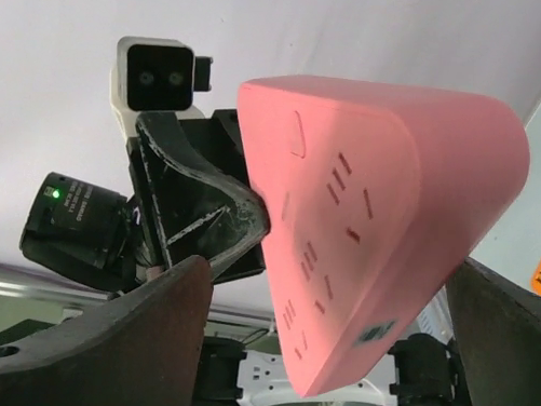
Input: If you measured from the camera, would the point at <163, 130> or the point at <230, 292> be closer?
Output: point at <163, 130>
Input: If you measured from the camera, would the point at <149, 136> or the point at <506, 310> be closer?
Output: point at <506, 310>
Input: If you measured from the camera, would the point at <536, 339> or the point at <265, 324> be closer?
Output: point at <536, 339>
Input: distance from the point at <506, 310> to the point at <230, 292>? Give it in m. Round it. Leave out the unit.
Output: 0.83
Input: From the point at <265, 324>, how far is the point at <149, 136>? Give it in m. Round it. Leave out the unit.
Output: 0.70
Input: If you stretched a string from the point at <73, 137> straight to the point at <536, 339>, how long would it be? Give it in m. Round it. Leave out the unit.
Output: 0.73
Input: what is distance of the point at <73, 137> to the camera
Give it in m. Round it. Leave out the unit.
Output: 0.72
